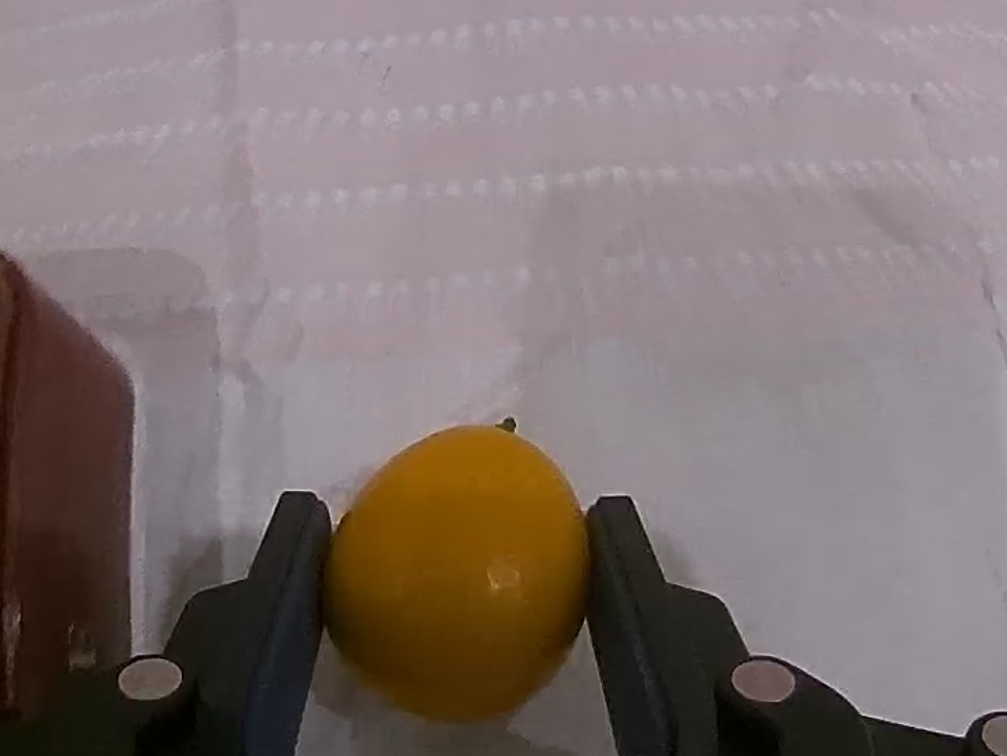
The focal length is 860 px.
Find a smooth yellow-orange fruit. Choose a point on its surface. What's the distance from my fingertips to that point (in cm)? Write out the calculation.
Where the fingertips would meet: at (449, 516), depth ≈ 13.1 cm
Smooth yellow-orange fruit: at (457, 574), depth ≈ 9.9 cm
Ahead = object depth - fingertip depth = 9.9 - 13.1 = -3.2 cm
Right of the fingertips ≈ 0.1 cm
Down from the fingertips ≈ -0.1 cm
Straight-line distance = sqrt(ahead^2 + right^2 + down^2) = sqrt((-3.2)^2 + 0.1^2 + (-0.1)^2) = 3.2 cm
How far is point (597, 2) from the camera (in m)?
0.185
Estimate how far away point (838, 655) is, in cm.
12.8
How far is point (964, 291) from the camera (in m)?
0.155
